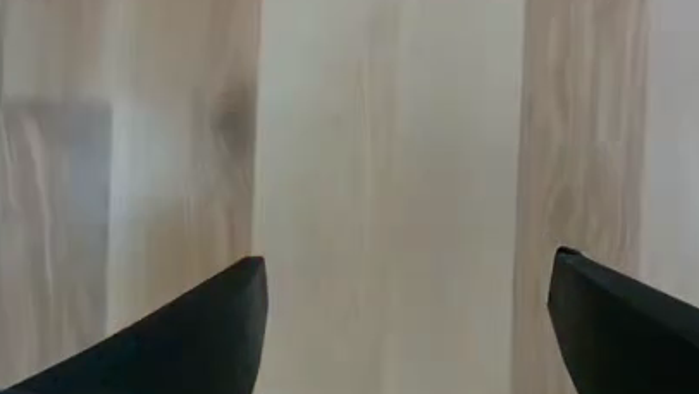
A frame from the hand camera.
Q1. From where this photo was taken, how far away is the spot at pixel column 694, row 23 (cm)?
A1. It's about 19.6 cm away.

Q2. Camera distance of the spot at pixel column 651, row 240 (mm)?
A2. Roughly 198 mm.

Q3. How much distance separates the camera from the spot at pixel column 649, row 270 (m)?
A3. It's roughly 0.198 m from the lens.

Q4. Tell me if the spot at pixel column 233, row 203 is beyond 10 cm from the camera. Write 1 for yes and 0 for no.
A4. 1

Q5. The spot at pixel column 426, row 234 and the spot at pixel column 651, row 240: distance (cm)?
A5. Roughly 8.3 cm.

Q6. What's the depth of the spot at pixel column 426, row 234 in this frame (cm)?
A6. Looks like 18.6 cm.

